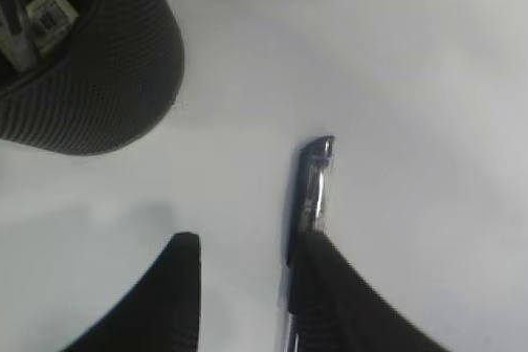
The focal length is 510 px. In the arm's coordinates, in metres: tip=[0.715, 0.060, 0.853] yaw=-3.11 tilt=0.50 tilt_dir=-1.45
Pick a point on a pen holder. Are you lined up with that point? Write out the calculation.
Pen holder: pixel (107, 83)
Spot straight below the gripper: (255, 242)
Error right in the image ≈ -0.039 m
Error up in the image ≈ 0.048 m
Image right, in the arm's axes = (cos(yaw), sin(yaw)) = (cos(-3.11), sin(-3.11)) = (-1.000, -0.032)
Image up, in the arm's axes = (-sin(yaw), cos(yaw)) = (0.032, -1.000)
Move = error right × image right + error up × image up = -0.039 × (-1.000, -0.032) + 0.048 × (0.032, -1.000) = (0.041, -0.047) m
New position = tip + move = (0.715, 0.060) + (0.041, -0.047) = (0.756, 0.013) m
Distance to move = √(0.041² + (-0.047)²) = 0.062 m
Lined up (within 0.02 m)? 0.062 ≥ 0.02, so no
